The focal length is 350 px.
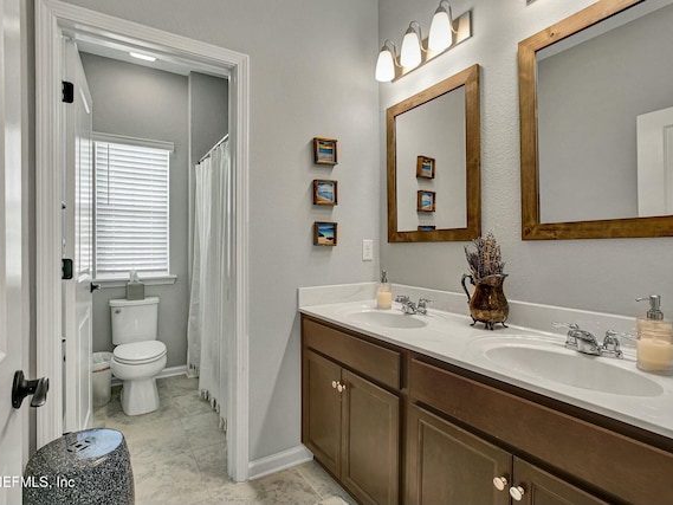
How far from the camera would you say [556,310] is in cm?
141

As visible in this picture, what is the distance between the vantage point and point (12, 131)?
647 mm

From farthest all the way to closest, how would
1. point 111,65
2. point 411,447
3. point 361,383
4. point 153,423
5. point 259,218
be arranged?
point 111,65 > point 153,423 > point 259,218 > point 361,383 > point 411,447

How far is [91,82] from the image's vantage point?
9.27 feet

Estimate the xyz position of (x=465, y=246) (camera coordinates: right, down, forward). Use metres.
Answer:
(0.63, -0.03, 1.77)

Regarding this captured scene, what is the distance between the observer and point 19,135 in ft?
2.32

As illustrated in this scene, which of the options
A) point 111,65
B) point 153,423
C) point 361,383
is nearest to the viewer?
point 361,383

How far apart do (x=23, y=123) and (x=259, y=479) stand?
1917 mm

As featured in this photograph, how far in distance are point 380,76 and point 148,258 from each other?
2.50m

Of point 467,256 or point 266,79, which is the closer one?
point 467,256

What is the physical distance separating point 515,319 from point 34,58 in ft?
7.27

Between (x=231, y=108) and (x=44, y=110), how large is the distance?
0.80 meters

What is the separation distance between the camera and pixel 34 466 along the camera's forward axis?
3.70ft

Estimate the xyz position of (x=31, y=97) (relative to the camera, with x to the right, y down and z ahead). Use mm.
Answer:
(-1188, -603, 1323)

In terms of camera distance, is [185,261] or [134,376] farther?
[185,261]

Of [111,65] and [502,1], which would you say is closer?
[502,1]

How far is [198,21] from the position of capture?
1696mm

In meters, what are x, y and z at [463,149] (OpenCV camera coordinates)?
(0.63, -0.51, 1.78)

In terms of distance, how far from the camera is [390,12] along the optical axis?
217cm

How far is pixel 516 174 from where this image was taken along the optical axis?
5.12 feet

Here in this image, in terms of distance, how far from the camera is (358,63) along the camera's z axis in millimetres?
2213

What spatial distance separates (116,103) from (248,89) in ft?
6.10

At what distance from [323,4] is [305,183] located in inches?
41.9
